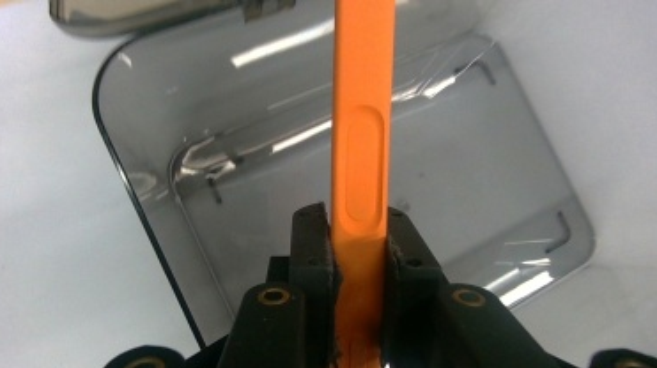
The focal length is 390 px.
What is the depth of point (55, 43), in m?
0.205
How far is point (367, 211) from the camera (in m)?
0.088
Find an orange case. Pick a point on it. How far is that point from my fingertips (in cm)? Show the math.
Where the fingertips would meet: pixel (346, 237), depth ~ 11.4 cm
Orange case: pixel (360, 149), depth ~ 8.5 cm
Ahead = object depth - fingertip depth = 8.5 - 11.4 = -2.9 cm
Right of the fingertips ~ 0.1 cm
Down from the fingertips ~ -2.1 cm
Straight-line distance = sqrt(ahead**2 + right**2 + down**2) = sqrt((-2.9)**2 + 0.1**2 + (-2.1)**2) = 3.6 cm
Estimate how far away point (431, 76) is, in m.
0.238
